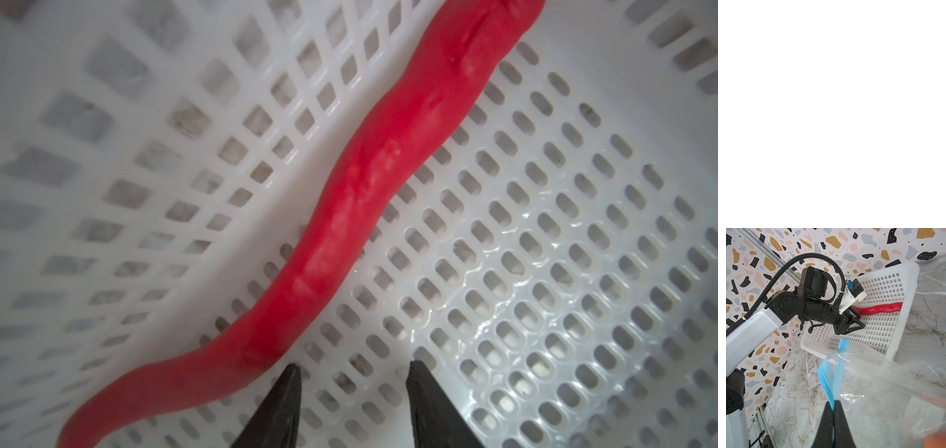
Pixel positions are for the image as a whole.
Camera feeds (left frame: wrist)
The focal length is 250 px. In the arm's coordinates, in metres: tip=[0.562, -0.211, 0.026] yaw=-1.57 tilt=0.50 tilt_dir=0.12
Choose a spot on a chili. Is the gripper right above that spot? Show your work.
Chili: at (369, 185)
Where the gripper would land: (352, 375)
Offset right in the picture: about 0.006 m
Offset up in the picture: about 0.064 m
Picture right, in the arm's axes = (cos(yaw), sin(yaw)) = (cos(-1.57), sin(-1.57)) = (0.001, -1.000)
Picture up, in the arm's axes = (-sin(yaw), cos(yaw)) = (1.000, 0.001)
Move = offset right * picture right + offset up * picture up = 0.006 * (0.001, -1.000) + 0.064 * (1.000, 0.001) = (0.064, -0.006) m
Target = tip + move = (0.562, -0.211) + (0.064, -0.006) = (0.626, -0.217) m
Length of the move = sqrt(0.064^2 + (-0.006)^2) = 0.064 m
Lined up (within 0.02 m)? 0.064 >= 0.02, so no
